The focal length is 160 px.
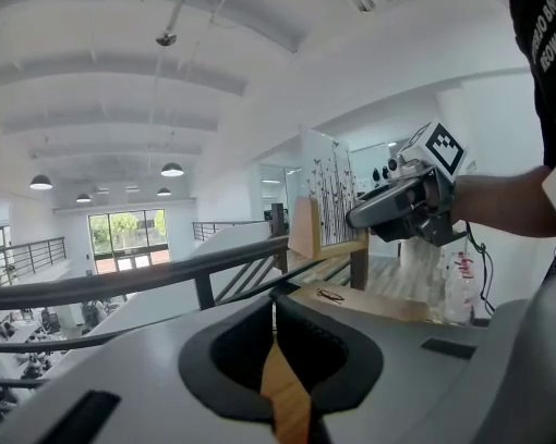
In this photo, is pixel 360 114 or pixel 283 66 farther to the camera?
pixel 283 66

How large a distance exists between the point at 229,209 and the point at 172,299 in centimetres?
285.0

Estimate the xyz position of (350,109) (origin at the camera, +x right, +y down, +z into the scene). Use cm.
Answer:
(84.6, -129.3, 158.4)

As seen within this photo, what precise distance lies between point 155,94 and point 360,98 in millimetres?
3691

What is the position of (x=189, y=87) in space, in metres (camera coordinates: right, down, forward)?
(-1.767, -2.705, 2.462)

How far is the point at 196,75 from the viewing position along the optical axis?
7.236 feet

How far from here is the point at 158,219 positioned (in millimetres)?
5537

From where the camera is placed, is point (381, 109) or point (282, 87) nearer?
point (381, 109)

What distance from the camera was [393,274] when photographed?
231.2cm

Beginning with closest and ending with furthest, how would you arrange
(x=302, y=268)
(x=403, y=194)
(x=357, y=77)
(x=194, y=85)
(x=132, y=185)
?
1. (x=403, y=194)
2. (x=302, y=268)
3. (x=357, y=77)
4. (x=194, y=85)
5. (x=132, y=185)

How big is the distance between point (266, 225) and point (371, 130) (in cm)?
240.7

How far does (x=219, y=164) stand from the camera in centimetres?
412.1

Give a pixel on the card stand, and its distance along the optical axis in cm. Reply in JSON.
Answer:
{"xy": [306, 229], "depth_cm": 18.4}

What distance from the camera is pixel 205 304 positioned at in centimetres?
61.2

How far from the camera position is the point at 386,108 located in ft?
5.04

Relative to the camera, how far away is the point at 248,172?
3.56 metres

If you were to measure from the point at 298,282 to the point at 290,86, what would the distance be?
3097mm

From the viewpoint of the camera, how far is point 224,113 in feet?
11.92
